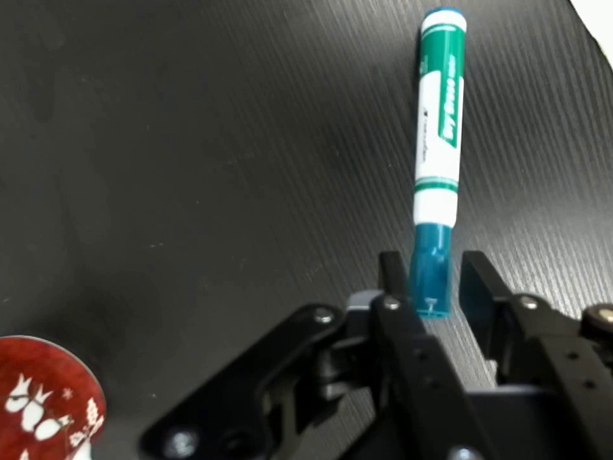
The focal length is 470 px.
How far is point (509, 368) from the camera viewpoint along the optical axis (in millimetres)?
120

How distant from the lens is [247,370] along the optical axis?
0.331ft

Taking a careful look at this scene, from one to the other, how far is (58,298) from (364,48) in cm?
22.2

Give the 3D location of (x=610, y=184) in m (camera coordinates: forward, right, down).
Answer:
(0.228, 0.155, -0.023)

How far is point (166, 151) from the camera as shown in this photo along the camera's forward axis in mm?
249

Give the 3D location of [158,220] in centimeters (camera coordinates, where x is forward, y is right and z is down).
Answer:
(26.2, -8.0, -0.5)

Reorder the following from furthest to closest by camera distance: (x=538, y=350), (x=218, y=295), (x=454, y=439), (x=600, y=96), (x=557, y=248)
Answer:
(x=218, y=295) → (x=557, y=248) → (x=600, y=96) → (x=538, y=350) → (x=454, y=439)

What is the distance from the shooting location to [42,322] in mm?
293

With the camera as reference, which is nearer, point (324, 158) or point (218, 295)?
point (324, 158)

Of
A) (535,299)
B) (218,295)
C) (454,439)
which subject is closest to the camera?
(454,439)

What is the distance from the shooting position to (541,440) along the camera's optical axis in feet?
0.263

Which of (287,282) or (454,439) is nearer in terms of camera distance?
(454,439)

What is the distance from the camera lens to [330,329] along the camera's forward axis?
0.114 m

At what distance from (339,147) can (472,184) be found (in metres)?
0.071

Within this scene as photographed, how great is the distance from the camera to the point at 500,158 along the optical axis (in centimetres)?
23.0

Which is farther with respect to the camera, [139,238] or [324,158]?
[139,238]

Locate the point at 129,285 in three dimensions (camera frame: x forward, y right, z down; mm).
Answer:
(277, -100, 32)

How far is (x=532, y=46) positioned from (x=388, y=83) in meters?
0.069

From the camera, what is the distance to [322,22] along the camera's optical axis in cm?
22.0

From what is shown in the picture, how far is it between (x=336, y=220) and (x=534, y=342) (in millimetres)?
159

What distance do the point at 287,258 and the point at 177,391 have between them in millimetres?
116

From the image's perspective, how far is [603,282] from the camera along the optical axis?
0.803 feet

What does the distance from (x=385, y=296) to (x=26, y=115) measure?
218 millimetres
